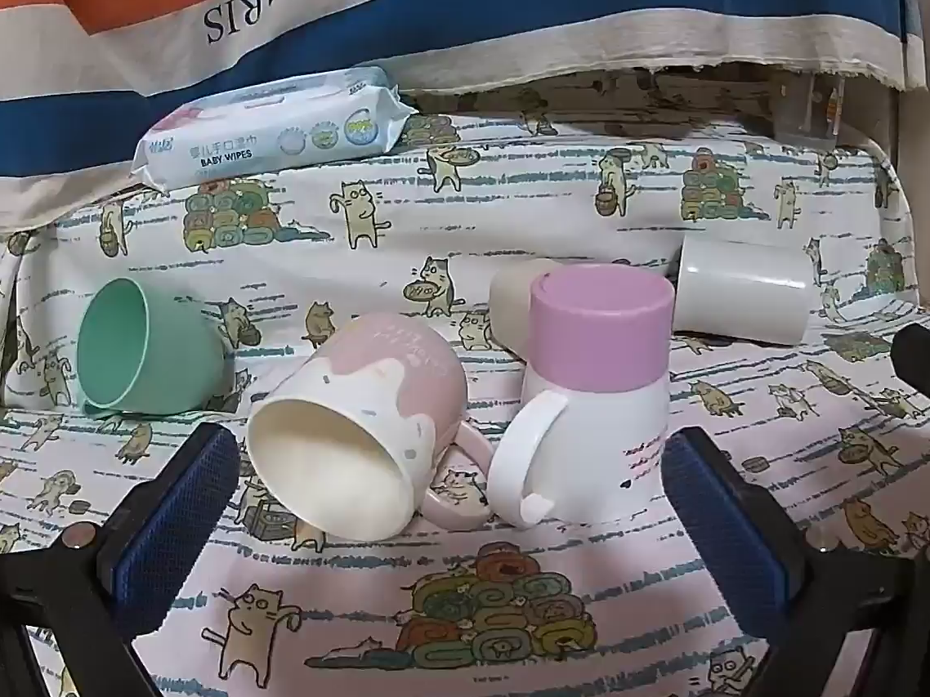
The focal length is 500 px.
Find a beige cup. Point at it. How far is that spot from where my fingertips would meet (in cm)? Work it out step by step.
Where the fingertips would meet: pixel (445, 413), depth ≈ 13.1 cm
Beige cup: pixel (516, 301), depth ≈ 34.8 cm
Forward = object depth − fingertip depth = 34.8 − 13.1 = 21.7 cm
Right of the fingertips ≈ 4.8 cm
Down from the fingertips ≈ -2.2 cm
Distance = √(forward² + right² + down²) = √(21.7² + 4.8² + (-2.2)²) = 22.3 cm
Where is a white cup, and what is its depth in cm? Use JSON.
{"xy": [744, 289], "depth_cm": 32.9}
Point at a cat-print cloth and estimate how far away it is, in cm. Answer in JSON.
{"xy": [499, 677], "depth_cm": 13.8}
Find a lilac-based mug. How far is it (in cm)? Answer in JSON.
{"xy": [593, 391], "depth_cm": 19.5}
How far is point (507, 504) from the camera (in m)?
0.193
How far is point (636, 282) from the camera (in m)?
0.210
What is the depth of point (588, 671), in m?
0.136
